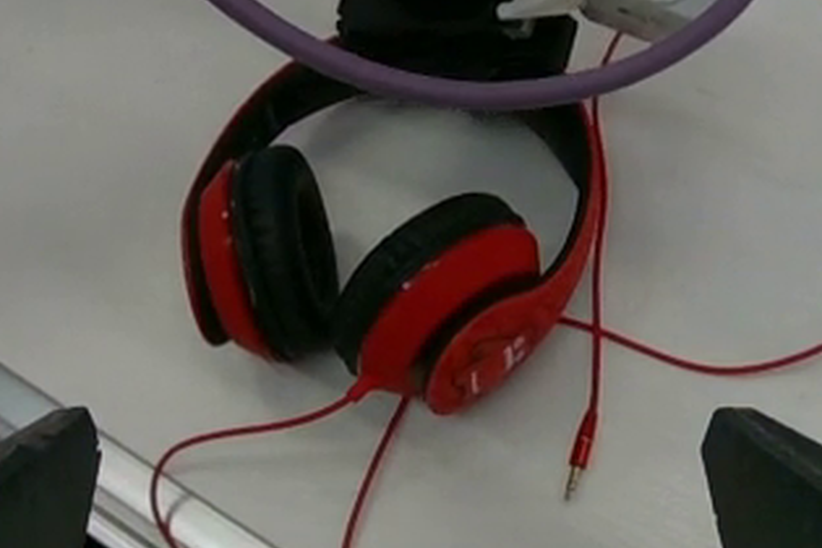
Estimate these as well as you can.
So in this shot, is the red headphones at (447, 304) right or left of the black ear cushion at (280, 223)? right
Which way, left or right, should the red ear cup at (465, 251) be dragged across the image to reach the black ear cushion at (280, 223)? left
